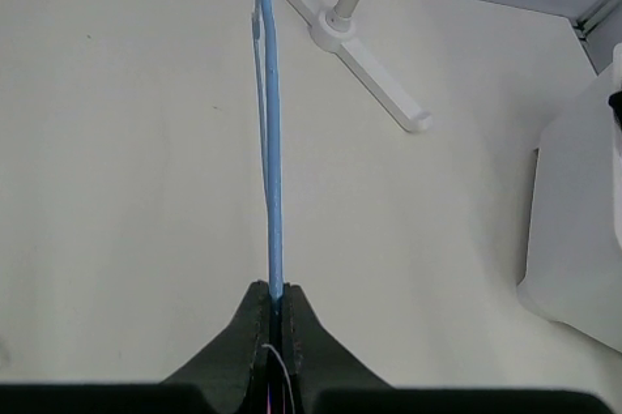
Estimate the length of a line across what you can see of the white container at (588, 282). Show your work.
Actual span ≈ 32.8 cm
Edges: (610, 65), (610, 346)
Apparent span = 346 - 65 = 281 px
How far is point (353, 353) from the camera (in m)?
0.51
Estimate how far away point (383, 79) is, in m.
0.67
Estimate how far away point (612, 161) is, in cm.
51.4
